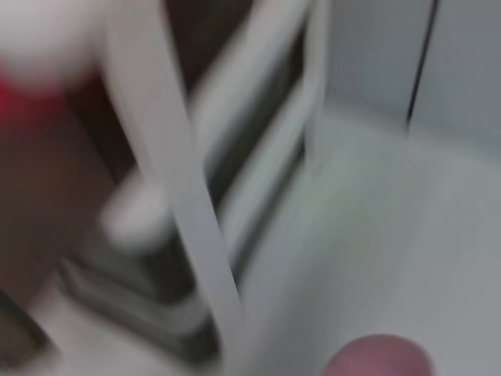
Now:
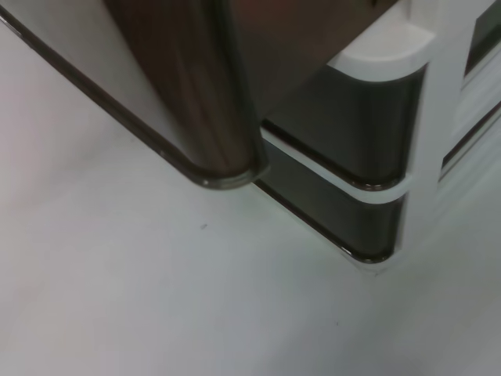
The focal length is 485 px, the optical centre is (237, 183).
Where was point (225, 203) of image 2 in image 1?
[66, 305]
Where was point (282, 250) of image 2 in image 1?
[128, 337]
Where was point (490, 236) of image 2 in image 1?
[299, 280]
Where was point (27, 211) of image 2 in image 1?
out of view
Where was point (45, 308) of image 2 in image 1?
out of view
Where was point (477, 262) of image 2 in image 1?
[293, 304]
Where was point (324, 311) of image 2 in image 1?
out of view
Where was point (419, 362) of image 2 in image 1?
out of view
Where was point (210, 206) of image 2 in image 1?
[51, 311]
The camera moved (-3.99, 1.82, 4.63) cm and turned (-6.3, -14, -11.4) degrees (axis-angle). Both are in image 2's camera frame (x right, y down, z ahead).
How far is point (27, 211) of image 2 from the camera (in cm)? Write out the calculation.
Match in image 1: out of view, so can't triangulate
Depth by eye ≈ 40.2 cm
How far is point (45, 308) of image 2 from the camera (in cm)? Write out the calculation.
Match in image 1: out of view, so can't triangulate
Depth by eye ≈ 36.7 cm
